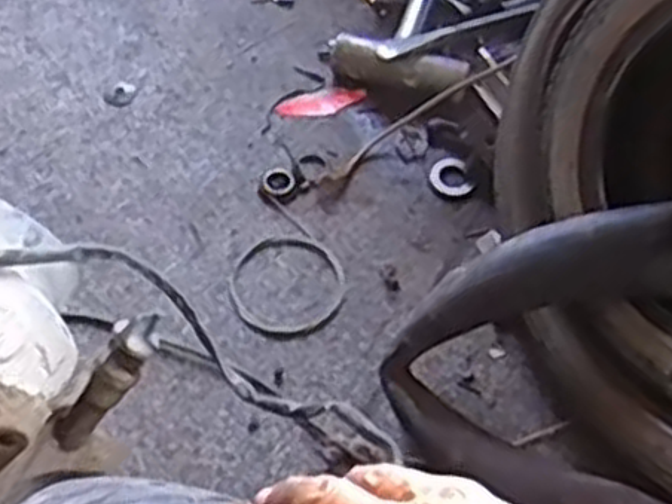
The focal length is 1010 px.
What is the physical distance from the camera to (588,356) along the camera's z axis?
82.8cm

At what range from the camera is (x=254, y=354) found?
885 mm

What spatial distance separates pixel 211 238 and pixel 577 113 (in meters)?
0.35

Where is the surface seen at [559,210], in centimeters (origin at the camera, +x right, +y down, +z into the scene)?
(18.4, -3.5, 83.5)

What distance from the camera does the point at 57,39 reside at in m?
1.12

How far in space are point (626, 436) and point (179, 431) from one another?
1.150ft

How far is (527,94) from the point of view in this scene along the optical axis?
90.2 centimetres

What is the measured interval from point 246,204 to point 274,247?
5.9 centimetres

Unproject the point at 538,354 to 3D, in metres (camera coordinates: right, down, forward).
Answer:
(0.171, 0.084, 0.871)

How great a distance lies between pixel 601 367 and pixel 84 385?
16.46 inches

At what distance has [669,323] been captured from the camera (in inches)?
30.88

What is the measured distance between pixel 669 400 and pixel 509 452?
0.13 meters

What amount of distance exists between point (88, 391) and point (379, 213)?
0.44 meters

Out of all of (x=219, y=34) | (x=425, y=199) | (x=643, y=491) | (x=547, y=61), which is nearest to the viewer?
(x=643, y=491)

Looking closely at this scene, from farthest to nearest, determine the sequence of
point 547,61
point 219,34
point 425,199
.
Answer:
point 219,34
point 425,199
point 547,61

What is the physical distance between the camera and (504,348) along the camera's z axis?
90.5 centimetres

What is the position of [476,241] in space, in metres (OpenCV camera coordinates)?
(0.132, -0.011, 0.959)

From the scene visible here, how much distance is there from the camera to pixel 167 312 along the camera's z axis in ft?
2.98

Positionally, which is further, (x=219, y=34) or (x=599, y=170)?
(x=219, y=34)

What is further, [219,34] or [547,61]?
[219,34]

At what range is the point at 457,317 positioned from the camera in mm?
821

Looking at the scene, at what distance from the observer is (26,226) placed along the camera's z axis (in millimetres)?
595
